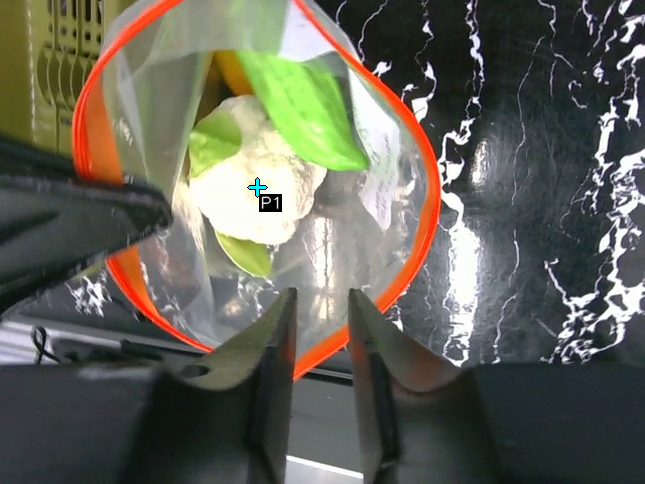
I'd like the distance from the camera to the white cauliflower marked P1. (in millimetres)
279 millimetres

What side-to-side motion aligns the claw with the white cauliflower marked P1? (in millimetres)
left: 46 millimetres

